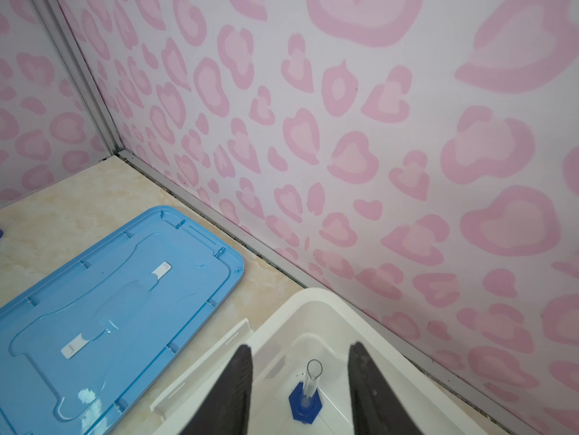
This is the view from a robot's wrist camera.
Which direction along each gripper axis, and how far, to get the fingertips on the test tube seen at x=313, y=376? right 20mm / down 191mm / forward 112mm
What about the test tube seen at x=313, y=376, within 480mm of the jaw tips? yep
